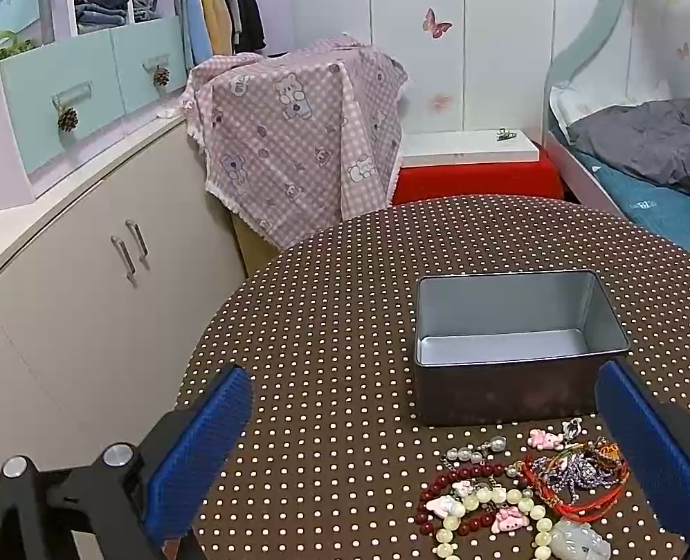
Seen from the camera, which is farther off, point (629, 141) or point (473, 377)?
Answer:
Point (629, 141) is farther.
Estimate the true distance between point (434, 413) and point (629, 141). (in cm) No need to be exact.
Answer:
Around 141 cm.
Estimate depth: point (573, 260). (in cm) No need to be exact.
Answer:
Looks like 42 cm.
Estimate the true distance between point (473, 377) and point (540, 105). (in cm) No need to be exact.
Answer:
It's about 178 cm.
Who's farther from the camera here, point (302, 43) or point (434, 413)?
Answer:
Point (302, 43) is farther.
